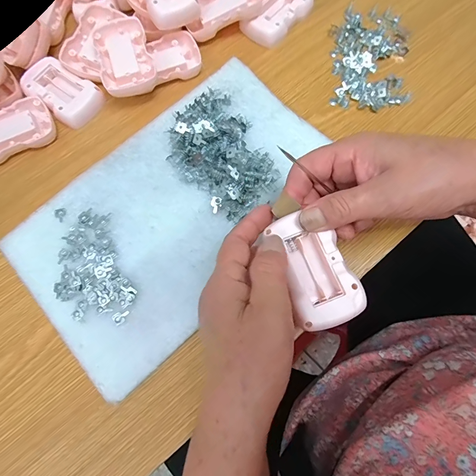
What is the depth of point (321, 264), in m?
0.23
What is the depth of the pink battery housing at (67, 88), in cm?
33.7
